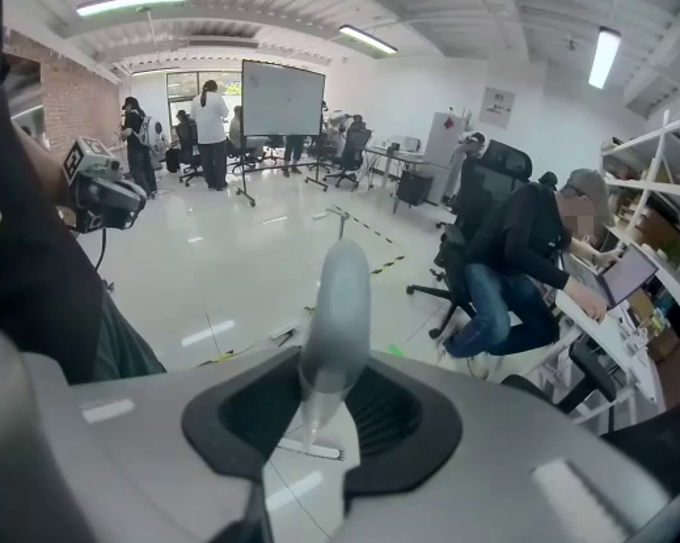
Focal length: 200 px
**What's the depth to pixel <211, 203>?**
232.7 cm

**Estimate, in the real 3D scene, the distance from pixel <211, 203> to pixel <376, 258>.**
233.3 cm

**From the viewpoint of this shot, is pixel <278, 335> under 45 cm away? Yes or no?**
No

